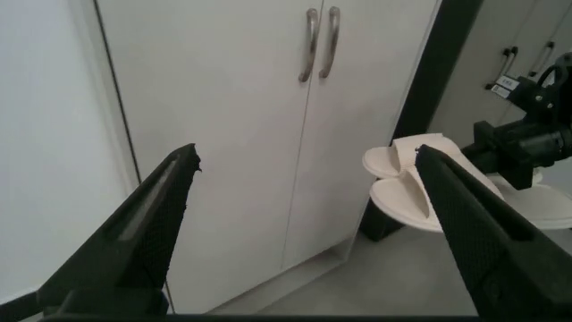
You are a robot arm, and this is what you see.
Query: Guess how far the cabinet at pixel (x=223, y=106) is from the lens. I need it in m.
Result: 0.260
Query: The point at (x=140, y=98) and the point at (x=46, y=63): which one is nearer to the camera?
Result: point at (x=46, y=63)
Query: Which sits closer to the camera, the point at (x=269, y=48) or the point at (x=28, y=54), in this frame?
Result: point at (x=28, y=54)
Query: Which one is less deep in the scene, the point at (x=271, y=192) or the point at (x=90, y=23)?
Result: point at (x=90, y=23)
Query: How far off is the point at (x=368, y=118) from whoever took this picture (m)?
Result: 0.425
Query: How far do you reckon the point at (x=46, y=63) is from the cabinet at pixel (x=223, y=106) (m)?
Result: 0.125
